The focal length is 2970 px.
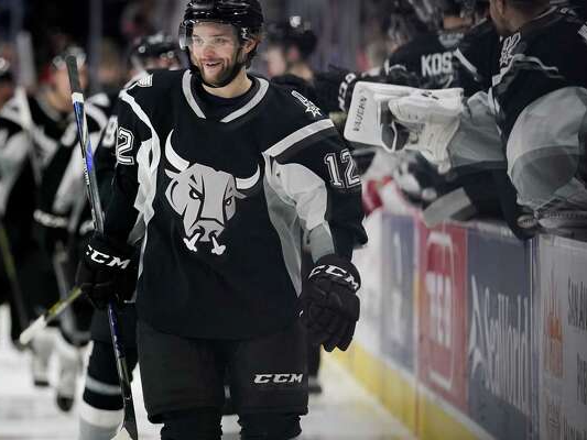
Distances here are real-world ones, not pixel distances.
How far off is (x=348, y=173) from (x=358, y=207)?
0.27 ft

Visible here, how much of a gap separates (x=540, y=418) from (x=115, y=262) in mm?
1377

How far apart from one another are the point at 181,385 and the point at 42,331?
7.52 meters

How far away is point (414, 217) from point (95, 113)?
1.78m

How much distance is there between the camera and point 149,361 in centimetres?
684

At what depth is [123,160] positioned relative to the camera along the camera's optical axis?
699cm

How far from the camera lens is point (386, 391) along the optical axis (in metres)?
13.0

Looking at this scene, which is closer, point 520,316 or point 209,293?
point 209,293

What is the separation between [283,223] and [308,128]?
9.5 inches

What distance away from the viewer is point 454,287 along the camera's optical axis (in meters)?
10.2

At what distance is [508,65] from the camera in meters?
8.04

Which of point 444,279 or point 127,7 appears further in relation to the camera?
point 127,7

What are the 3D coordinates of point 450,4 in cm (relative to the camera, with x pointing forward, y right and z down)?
(930, 49, -67)

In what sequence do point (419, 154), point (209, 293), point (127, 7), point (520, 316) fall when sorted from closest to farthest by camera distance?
point (209, 293) < point (520, 316) < point (419, 154) < point (127, 7)

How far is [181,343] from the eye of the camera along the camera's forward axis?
677 cm

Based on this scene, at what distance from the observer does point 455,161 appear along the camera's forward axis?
8804 mm

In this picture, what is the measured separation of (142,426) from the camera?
1008 cm

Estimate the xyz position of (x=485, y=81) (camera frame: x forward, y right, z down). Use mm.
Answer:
(8476, 546, -394)

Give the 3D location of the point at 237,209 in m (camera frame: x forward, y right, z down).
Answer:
(6.79, -0.13, -0.02)

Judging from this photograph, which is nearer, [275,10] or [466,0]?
[466,0]

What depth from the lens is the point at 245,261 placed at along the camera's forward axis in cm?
678

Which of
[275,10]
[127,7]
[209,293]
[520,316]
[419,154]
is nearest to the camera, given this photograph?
[209,293]

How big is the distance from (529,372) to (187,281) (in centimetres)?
174
